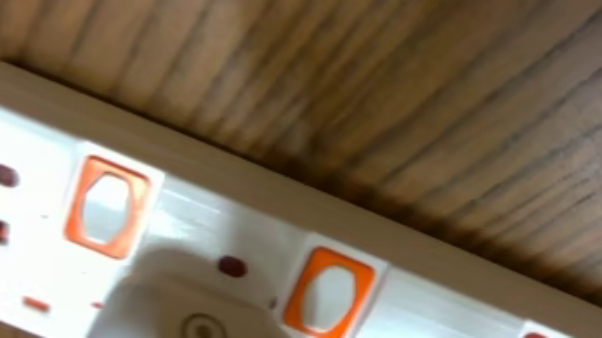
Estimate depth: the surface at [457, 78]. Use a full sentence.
The camera is separated from the surface at [457, 78] by 12.2 centimetres.
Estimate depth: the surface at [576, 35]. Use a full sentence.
The camera is separated from the surface at [576, 35] by 11.4 centimetres.
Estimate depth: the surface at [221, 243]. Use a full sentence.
The camera is separated from the surface at [221, 243] by 12.4 centimetres.
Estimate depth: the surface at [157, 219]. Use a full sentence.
The camera is separated from the surface at [157, 219] by 12.3 centimetres.
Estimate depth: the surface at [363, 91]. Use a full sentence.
The camera is separated from the surface at [363, 91] by 12.6 centimetres.
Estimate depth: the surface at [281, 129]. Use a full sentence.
The camera is separated from the surface at [281, 129] by 13.3 centimetres.
